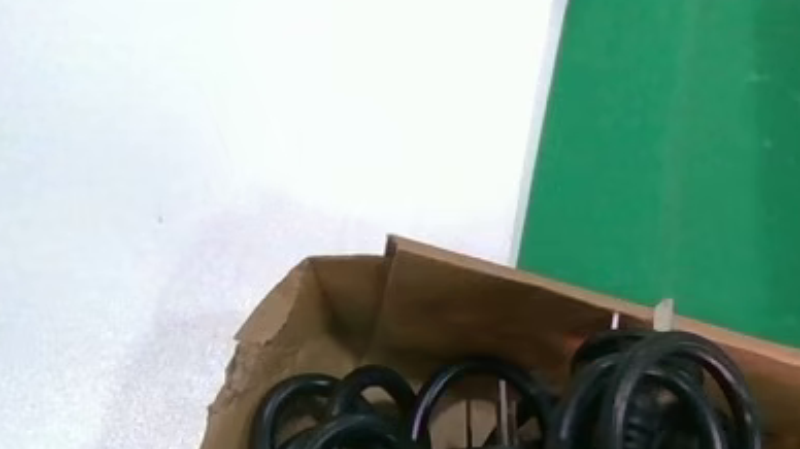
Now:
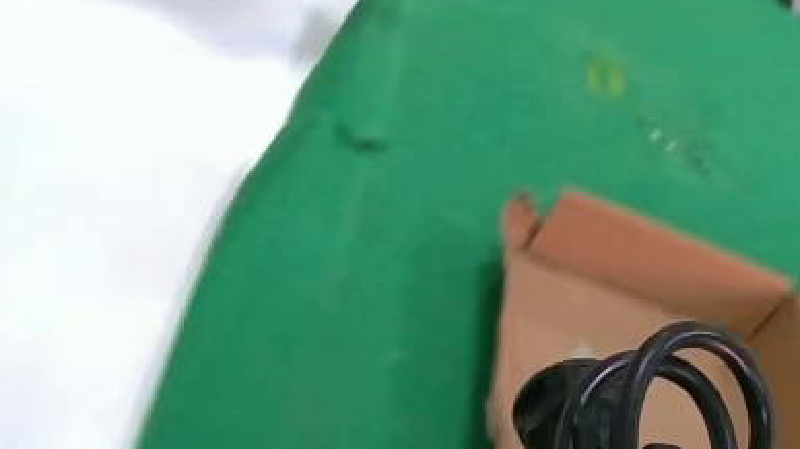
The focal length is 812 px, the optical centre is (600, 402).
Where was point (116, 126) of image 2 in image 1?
out of view
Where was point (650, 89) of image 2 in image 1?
out of view
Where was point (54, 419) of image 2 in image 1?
[470, 99]
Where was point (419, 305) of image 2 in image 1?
[773, 30]
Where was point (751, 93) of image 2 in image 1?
out of view
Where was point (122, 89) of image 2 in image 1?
out of view
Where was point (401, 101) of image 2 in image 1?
out of view
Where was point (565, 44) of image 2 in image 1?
out of view
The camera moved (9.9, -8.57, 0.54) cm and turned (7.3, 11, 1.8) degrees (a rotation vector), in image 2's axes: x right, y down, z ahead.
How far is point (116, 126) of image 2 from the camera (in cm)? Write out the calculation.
In image 1: out of view, so can't triangulate
Estimated depth ≈ 40.4 cm
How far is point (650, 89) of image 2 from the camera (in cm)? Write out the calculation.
In image 1: out of view, so can't triangulate
Estimated depth ≈ 67.4 cm
